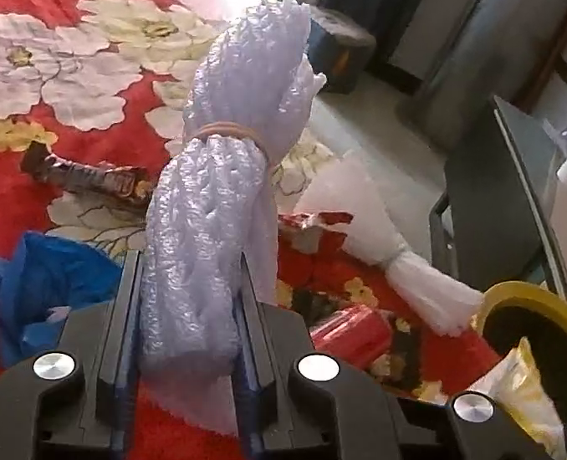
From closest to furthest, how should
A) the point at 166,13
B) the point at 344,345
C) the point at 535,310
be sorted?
the point at 344,345 < the point at 166,13 < the point at 535,310

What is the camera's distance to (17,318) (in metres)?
0.189

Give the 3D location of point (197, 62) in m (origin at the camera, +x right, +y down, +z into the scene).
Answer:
(-0.073, -0.145, 0.426)

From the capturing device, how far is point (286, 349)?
0.297ft

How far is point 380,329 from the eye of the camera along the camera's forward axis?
0.253 meters

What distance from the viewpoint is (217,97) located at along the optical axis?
13.8cm

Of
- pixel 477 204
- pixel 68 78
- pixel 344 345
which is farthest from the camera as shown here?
pixel 477 204

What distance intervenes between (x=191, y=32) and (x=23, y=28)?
0.546 ft

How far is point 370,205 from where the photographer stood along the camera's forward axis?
0.337 metres

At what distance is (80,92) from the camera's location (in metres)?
0.332

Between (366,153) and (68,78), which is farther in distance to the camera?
(366,153)

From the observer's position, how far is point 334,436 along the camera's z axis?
7.0cm

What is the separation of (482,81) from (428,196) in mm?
548

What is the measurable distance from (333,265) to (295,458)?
25.5cm

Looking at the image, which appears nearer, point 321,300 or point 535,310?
point 321,300

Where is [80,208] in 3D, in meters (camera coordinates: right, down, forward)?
(-0.110, -0.010, 0.266)

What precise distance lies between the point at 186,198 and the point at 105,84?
274 millimetres

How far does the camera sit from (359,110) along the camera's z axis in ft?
6.347

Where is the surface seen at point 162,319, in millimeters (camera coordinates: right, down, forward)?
(-23, 18, 97)

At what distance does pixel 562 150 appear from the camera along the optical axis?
50.89 inches

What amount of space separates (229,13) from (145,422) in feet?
3.120

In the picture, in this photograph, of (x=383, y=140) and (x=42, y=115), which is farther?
(x=383, y=140)

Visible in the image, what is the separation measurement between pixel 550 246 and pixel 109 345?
0.959 metres
